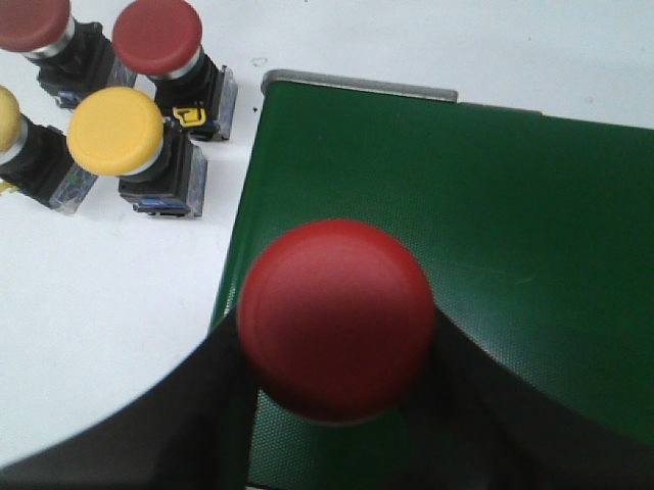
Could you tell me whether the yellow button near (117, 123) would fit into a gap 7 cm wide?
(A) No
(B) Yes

B

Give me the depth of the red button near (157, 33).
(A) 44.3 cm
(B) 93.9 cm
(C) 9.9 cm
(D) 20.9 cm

D

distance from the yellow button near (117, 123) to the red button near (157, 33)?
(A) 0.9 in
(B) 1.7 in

B

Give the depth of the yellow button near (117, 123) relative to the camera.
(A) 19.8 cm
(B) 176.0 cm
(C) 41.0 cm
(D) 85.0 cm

A

